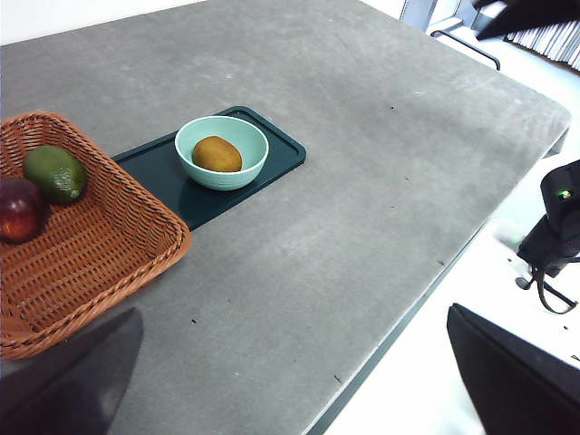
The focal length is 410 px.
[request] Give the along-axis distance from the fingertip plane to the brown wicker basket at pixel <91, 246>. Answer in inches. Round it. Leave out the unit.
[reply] 12
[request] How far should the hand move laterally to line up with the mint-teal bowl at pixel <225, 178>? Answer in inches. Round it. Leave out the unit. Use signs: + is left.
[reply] 4
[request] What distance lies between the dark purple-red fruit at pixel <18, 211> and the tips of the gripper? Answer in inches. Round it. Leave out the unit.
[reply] 16
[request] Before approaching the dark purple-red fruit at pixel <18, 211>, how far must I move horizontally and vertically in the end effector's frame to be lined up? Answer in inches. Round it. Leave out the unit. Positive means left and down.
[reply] (11, 3)
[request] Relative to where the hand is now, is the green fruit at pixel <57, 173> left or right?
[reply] left
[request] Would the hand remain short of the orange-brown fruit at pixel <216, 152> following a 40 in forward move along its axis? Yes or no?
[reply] no
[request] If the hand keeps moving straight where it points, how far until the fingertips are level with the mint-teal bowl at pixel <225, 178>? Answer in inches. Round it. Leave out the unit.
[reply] 16
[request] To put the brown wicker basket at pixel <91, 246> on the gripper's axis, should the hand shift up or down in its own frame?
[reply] down
